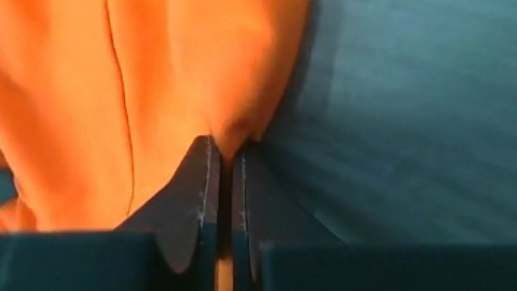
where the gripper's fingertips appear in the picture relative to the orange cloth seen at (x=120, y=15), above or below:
below
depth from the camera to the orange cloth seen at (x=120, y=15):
7 inches
